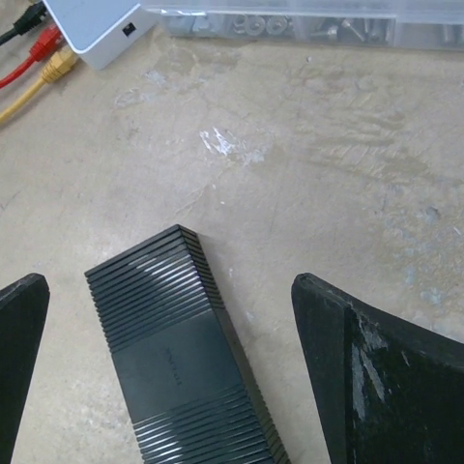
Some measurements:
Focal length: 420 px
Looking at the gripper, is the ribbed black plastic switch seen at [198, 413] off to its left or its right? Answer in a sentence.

The answer is right.

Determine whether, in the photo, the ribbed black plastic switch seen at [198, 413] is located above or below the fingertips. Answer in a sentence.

In the photo, the ribbed black plastic switch seen at [198, 413] is below the fingertips.

